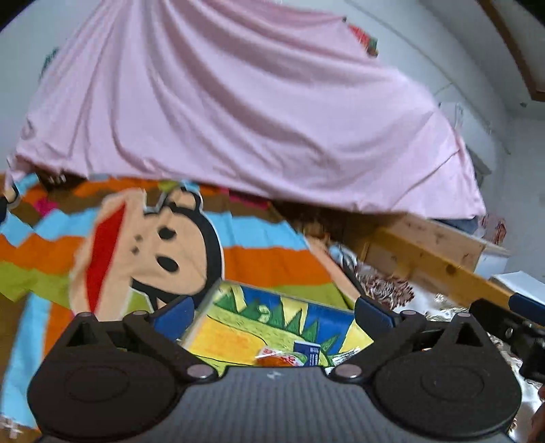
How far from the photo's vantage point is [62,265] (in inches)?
11.61

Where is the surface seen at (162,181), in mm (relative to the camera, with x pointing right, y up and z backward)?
(-258, 129, -535)

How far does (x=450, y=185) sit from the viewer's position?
0.645m

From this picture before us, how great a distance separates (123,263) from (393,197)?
663 mm

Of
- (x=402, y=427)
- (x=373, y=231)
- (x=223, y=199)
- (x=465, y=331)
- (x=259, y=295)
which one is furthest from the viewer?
(x=373, y=231)

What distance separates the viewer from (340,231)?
0.852 meters

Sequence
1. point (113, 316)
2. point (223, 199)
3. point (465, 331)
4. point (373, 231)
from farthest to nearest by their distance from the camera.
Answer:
point (373, 231) → point (223, 199) → point (113, 316) → point (465, 331)

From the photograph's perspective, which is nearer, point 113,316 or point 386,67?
point 113,316

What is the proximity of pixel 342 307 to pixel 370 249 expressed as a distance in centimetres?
32.4

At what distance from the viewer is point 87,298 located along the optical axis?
0.973ft

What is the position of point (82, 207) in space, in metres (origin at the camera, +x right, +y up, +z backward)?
(-0.405, 0.064, -0.417)

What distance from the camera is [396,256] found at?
0.642 metres

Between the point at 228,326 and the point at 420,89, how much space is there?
34.95 inches

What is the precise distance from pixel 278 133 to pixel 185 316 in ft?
1.855

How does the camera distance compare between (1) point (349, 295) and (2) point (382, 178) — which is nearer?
(1) point (349, 295)

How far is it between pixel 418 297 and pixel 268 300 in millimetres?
315

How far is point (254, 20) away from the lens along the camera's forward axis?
0.540 metres

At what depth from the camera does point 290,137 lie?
0.594 metres

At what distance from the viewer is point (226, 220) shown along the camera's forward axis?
0.538 meters

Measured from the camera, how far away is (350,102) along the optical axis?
0.597 meters

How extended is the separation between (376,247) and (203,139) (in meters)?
0.578

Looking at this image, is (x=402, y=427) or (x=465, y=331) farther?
(x=465, y=331)

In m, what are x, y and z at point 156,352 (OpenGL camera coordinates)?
(-0.037, -0.035, -0.066)
